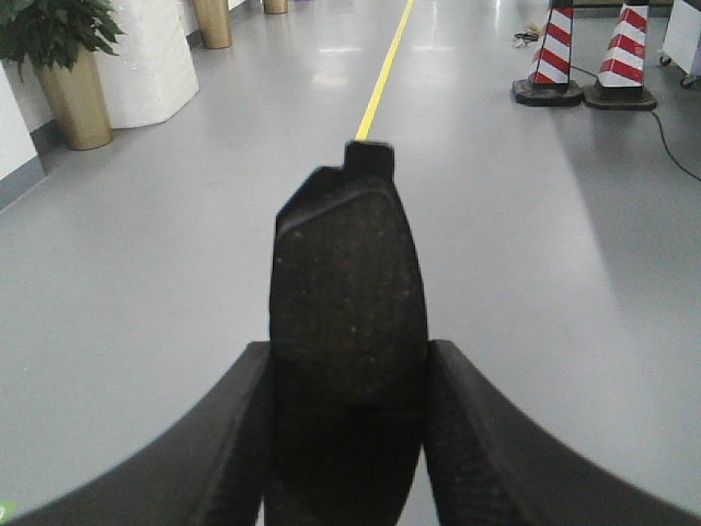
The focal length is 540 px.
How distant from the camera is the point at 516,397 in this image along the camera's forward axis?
4.548 ft

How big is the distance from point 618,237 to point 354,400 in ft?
6.912

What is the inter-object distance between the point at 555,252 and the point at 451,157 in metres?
0.853

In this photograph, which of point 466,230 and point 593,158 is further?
point 593,158

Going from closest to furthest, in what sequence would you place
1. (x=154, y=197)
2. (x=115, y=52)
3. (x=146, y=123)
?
(x=154, y=197) → (x=115, y=52) → (x=146, y=123)

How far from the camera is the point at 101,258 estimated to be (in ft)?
6.640

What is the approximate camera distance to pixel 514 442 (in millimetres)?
84

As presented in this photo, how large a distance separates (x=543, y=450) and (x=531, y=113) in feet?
10.464

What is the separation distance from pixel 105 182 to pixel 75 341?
3.728 feet

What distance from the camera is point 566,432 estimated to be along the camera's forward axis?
130.3 cm

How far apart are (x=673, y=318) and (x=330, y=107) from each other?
2.202 metres

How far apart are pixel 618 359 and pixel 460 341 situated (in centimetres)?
42.2

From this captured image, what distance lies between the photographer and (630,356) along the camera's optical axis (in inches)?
58.99

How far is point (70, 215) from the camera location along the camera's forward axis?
90.98 inches

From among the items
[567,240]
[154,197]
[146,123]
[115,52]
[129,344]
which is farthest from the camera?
[146,123]

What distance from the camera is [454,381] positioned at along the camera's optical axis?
10.5 cm

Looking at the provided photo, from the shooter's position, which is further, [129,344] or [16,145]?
[16,145]

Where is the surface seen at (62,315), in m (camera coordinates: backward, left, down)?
(-1.755, 0.922, 0.222)

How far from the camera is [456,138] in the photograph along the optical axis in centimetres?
278.3

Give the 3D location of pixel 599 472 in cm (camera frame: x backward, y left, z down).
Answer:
(-7.8, -3.6, 3.2)

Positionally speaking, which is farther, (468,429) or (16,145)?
(16,145)

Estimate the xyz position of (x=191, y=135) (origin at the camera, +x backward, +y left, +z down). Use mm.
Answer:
(-2995, 874, -613)

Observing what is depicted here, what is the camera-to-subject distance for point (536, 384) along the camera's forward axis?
4.702 feet
